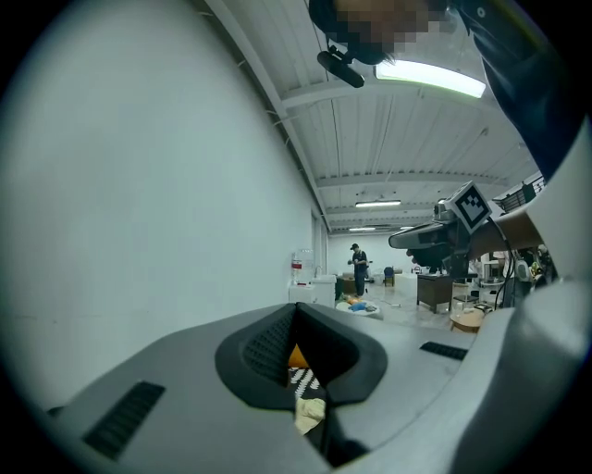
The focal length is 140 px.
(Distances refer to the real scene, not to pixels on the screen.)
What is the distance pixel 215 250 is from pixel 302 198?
2222mm

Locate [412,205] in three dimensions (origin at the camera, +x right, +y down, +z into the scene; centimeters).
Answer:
(412.8, -110.7, 400.1)

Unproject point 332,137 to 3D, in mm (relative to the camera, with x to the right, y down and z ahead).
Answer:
(589, -1525, 1851)

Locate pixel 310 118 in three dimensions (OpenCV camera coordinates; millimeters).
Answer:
(214, -1568, 1520)

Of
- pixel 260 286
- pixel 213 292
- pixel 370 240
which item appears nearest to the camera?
pixel 213 292

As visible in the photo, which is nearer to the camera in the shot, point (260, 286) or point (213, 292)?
point (213, 292)

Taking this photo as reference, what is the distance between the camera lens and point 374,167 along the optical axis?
2.48 m

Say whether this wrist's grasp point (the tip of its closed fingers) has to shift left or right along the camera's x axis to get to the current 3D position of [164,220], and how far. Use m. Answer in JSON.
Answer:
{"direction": "left", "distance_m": 0.536}

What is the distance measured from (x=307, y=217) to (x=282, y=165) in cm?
143.0

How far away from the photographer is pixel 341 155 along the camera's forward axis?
2269 millimetres

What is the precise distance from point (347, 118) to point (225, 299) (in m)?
2.38

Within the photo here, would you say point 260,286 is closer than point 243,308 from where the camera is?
No

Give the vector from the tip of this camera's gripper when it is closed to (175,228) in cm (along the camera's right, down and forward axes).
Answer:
(-52.0, -9.0, 38.7)

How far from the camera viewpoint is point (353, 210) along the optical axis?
460.0 cm

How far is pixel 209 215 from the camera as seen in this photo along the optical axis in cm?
68.1

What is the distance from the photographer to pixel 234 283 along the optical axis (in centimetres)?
84.2

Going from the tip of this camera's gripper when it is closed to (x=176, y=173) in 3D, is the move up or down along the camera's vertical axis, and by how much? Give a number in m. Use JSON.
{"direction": "up", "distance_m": 0.335}

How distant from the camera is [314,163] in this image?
2.51 meters

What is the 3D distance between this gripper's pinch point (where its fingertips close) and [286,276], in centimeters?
164.8

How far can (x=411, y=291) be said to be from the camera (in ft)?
11.98

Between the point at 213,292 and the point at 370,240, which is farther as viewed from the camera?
the point at 370,240

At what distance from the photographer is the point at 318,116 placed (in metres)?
1.49

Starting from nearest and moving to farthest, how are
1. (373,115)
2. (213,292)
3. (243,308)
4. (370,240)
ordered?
1. (213,292)
2. (243,308)
3. (373,115)
4. (370,240)

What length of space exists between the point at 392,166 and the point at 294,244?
2.58 meters

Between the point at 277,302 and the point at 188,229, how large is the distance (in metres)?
1.20

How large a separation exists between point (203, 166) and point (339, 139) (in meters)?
2.07

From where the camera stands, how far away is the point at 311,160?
2423mm
